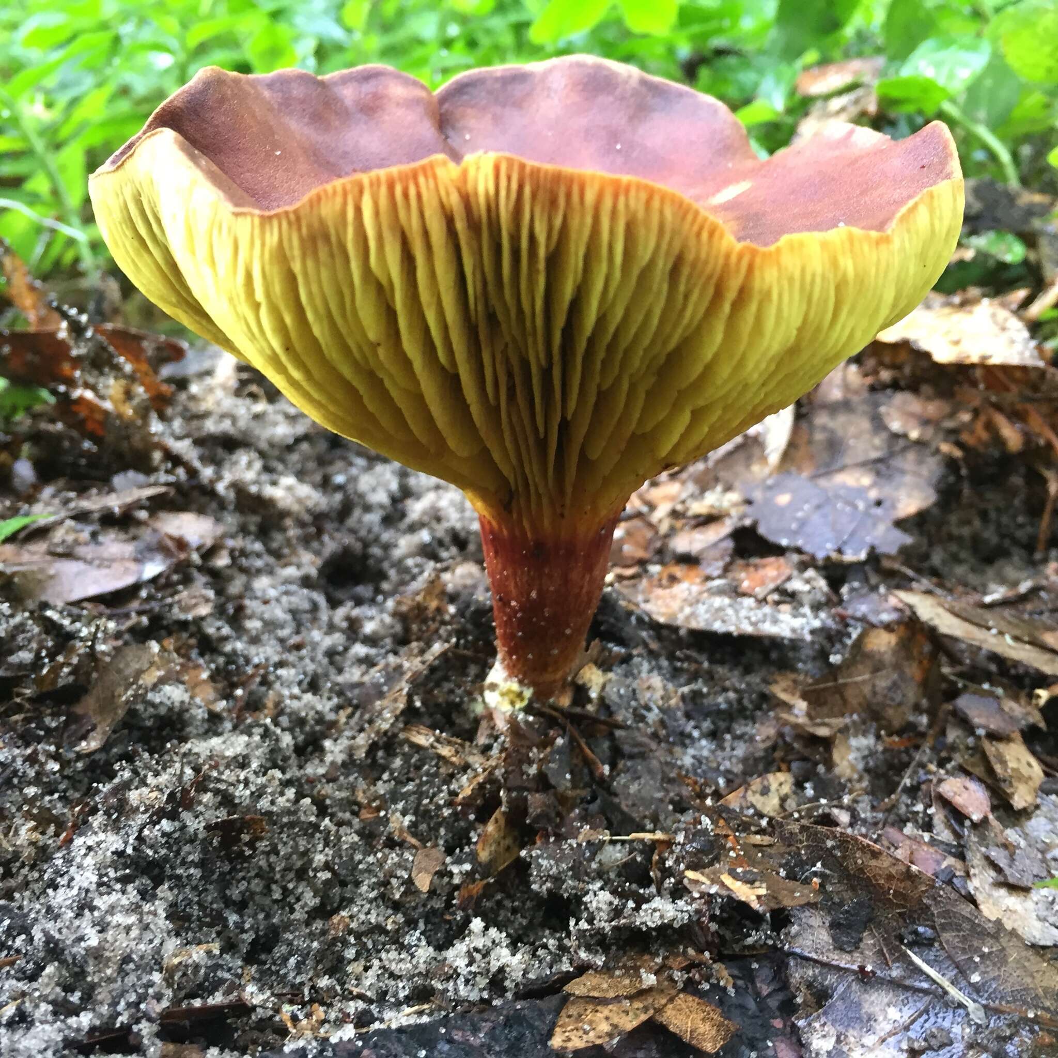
1. How far is the dry brown leaf at column 966, row 335 from where the picture was taken?
a: 1.8 in
b: 5.5 in
c: 3.1 in
b: 5.5 in
2. What is the true 3D distance from the surface at column 634, row 872 to the mushroom stem at column 544, row 597?
a: 2.1 in
b: 1.1 in
b: 1.1 in
3. How much distance lies between the dry brown leaf at column 966, row 335 and the surface at column 428, row 270, point to point?
a: 1.6 in
b: 6.1 in
c: 2.5 in
d: 3.9 in
d: 3.9 in
4. camera distance: the surface at column 152, row 509 less than the mushroom stem at column 544, row 597?
a: No
b: Yes
a: No
5. What's the depth of the surface at column 745, row 710 in this frame?
a: 2.2 in
b: 4.3 in
c: 1.2 in
b: 4.3 in
